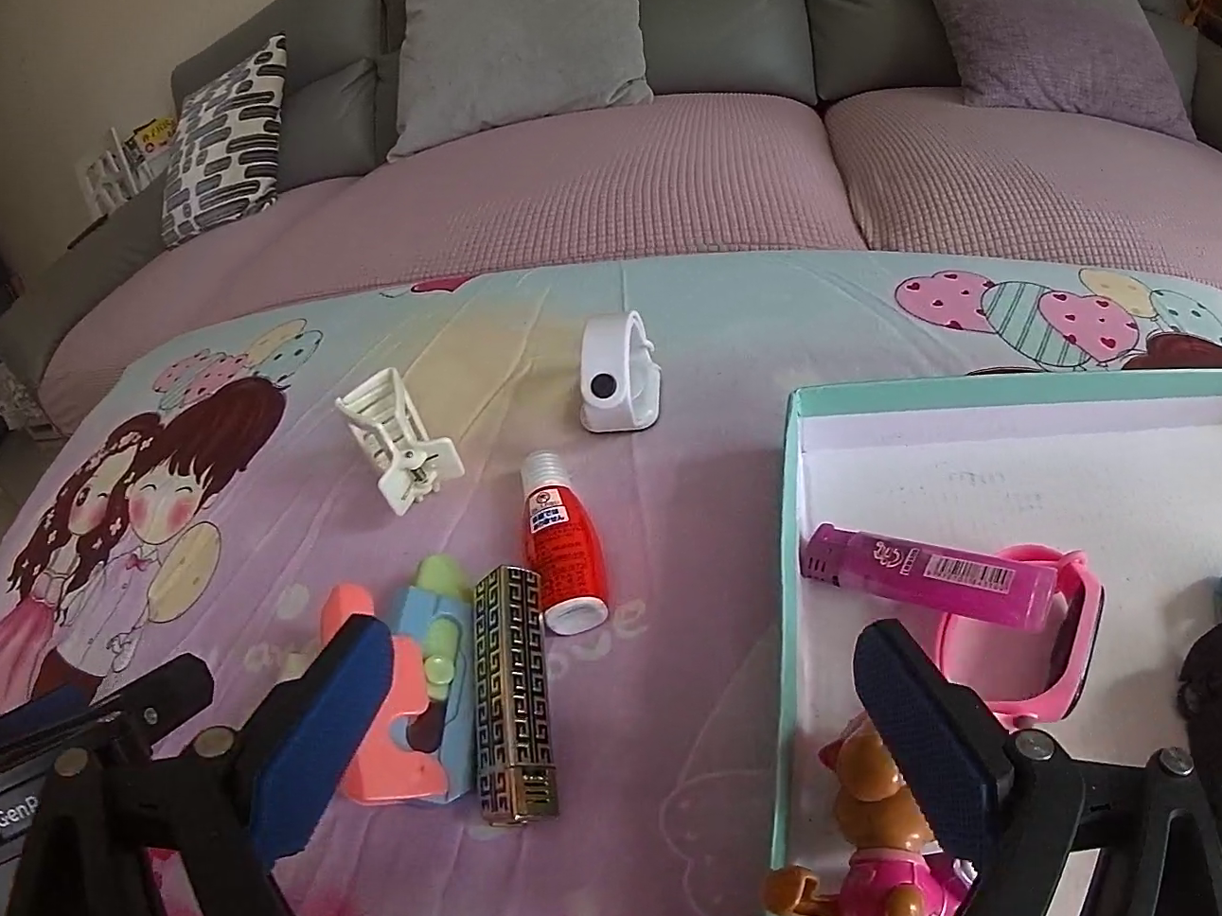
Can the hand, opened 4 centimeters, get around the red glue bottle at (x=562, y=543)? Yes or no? yes
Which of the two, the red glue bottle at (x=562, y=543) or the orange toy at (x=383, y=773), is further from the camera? the red glue bottle
